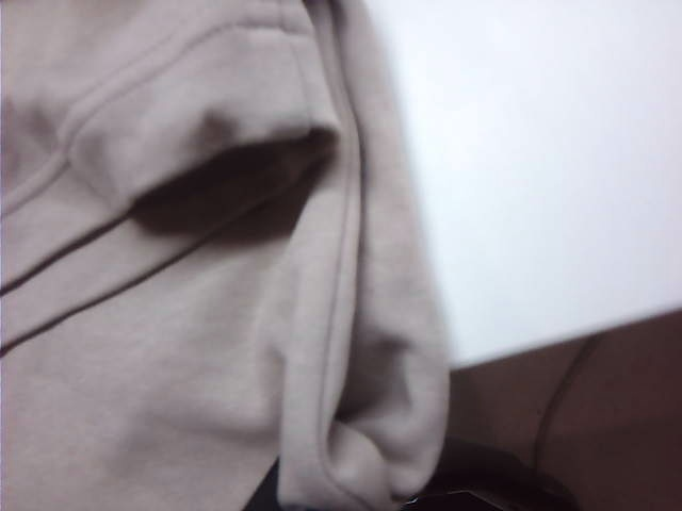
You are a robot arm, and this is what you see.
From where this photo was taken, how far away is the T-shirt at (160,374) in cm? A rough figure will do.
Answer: 12 centimetres
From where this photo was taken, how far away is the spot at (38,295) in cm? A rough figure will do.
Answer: 14 centimetres
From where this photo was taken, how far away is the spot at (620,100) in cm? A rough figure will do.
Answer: 9 centimetres
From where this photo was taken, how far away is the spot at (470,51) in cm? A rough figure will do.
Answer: 10 centimetres
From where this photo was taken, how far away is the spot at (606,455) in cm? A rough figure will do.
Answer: 75 centimetres
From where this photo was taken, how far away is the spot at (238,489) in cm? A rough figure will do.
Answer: 11 centimetres
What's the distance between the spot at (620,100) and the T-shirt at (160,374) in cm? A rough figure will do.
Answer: 11 centimetres
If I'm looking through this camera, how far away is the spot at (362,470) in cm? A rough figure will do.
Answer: 9 centimetres
